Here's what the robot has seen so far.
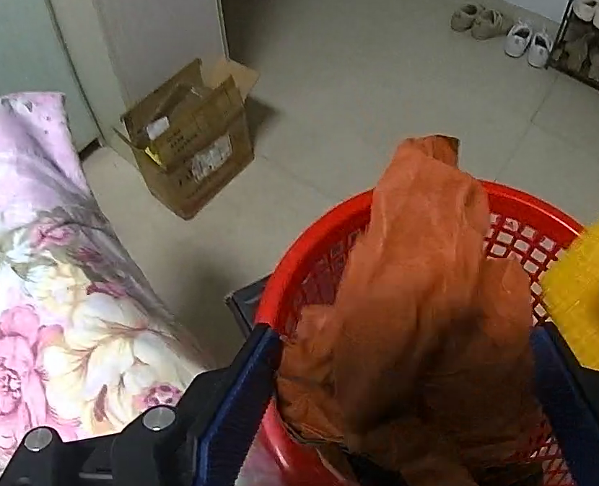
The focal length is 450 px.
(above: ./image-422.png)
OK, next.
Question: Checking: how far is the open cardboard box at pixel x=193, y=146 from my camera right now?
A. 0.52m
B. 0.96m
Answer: B

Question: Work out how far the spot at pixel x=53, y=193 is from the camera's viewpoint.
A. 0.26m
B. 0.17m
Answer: A

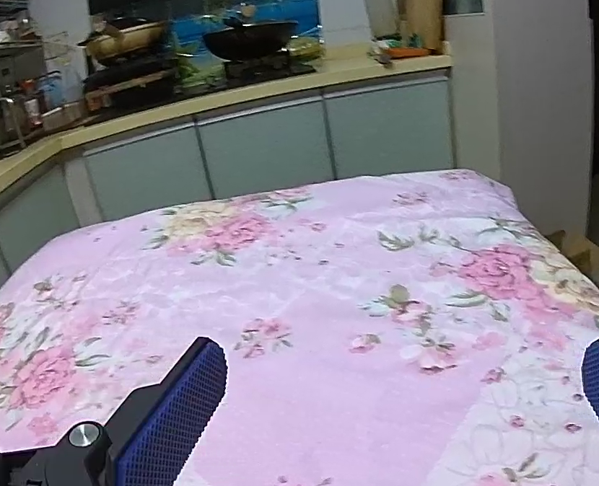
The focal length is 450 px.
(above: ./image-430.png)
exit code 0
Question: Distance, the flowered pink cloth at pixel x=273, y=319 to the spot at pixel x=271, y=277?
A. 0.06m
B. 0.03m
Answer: A

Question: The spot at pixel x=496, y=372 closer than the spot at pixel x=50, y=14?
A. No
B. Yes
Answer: B

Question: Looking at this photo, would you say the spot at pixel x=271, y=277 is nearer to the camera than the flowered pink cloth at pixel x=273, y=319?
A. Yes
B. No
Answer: B

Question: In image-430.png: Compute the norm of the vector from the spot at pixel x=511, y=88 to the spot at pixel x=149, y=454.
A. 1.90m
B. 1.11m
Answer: B

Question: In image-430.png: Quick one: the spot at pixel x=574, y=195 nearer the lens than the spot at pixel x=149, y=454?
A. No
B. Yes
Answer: A

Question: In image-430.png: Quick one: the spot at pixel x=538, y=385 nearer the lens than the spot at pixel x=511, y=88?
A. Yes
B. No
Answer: A

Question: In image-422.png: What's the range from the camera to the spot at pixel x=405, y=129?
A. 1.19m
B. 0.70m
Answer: A

